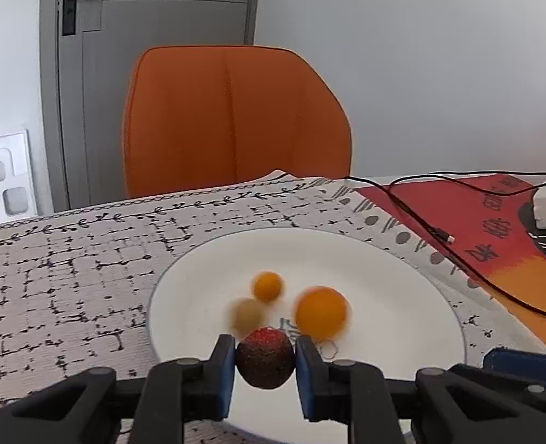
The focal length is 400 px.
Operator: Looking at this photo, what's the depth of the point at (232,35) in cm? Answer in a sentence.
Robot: It's about 158.4 cm away.
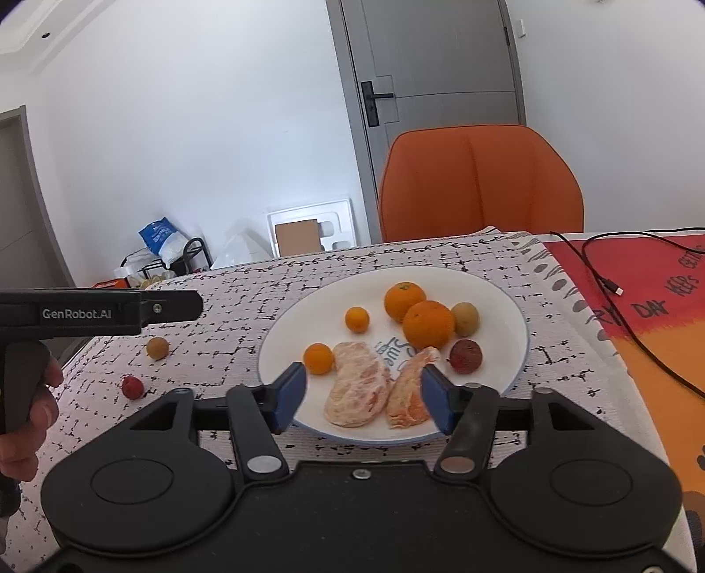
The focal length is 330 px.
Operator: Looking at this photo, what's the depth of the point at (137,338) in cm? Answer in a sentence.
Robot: It's about 37.3 cm away.
